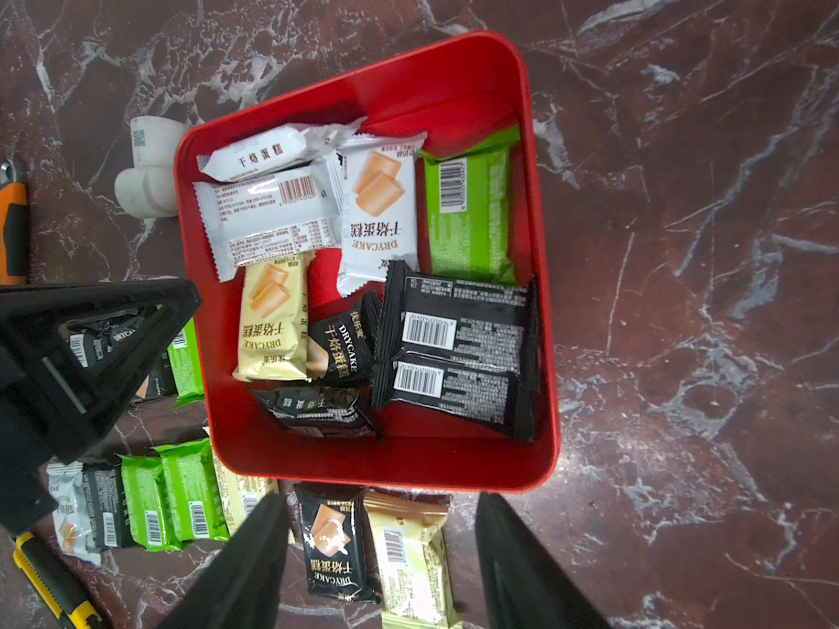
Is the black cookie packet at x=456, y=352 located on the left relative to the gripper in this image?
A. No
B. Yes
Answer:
A.
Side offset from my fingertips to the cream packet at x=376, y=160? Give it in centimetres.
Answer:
0.4 cm to the left.
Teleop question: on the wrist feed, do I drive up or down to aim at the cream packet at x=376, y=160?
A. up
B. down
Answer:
A.
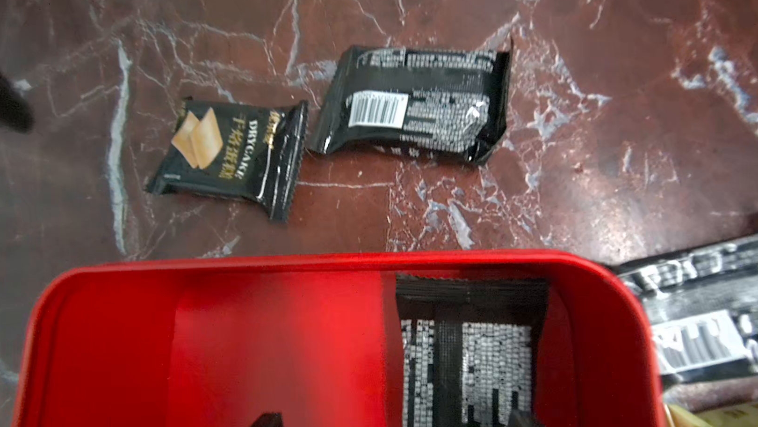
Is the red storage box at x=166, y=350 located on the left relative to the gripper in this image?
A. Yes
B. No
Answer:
A.
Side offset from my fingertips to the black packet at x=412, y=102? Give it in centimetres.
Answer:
0.8 cm to the right.
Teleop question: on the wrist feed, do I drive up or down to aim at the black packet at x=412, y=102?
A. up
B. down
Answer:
A.
